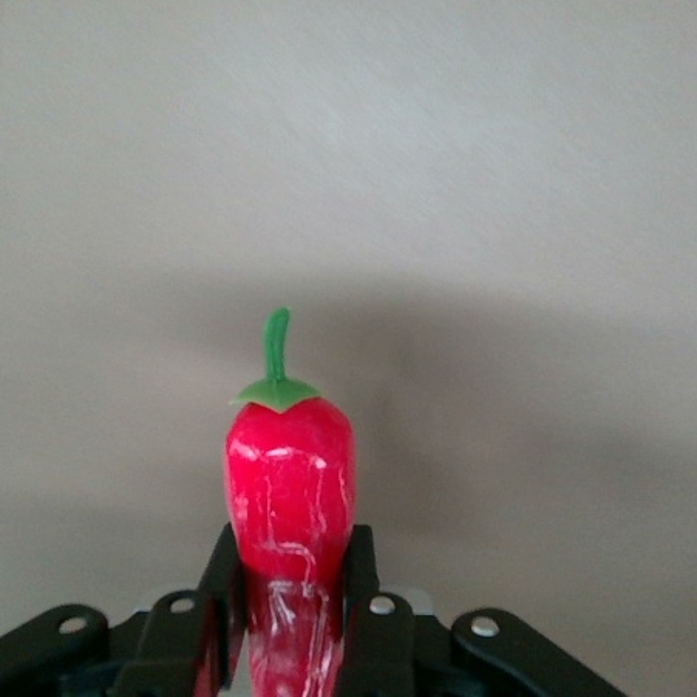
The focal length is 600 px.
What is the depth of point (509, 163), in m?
0.219
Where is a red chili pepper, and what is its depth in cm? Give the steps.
Pixel: (289, 479)
Edges: (227, 503), (354, 503)
Size in the image = 354 - 227 = 127 px
True size ≈ 3.0 cm
Depth = focal length * true size / size in the image = 600 * 3.0 / 127 = 14.2 cm
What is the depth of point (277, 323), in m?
0.187
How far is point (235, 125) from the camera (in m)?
0.226
